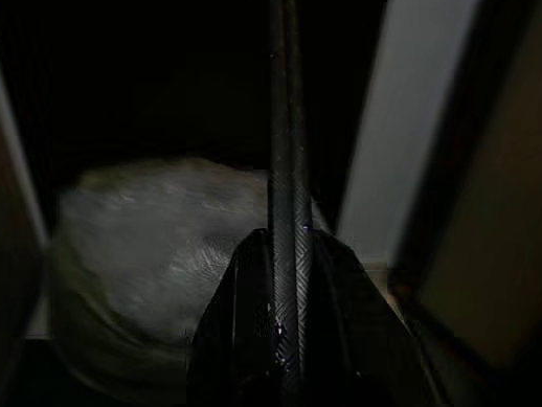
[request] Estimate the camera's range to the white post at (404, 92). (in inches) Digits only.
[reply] 34.5
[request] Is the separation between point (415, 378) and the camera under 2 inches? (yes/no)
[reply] No
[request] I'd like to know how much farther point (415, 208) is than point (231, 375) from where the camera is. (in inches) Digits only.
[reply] 37.2
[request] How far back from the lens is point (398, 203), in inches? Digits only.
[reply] 39.9
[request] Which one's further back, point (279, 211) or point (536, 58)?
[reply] point (536, 58)
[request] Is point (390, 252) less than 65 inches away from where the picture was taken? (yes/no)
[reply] Yes
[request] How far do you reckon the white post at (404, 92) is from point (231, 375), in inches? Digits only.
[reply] 35.2
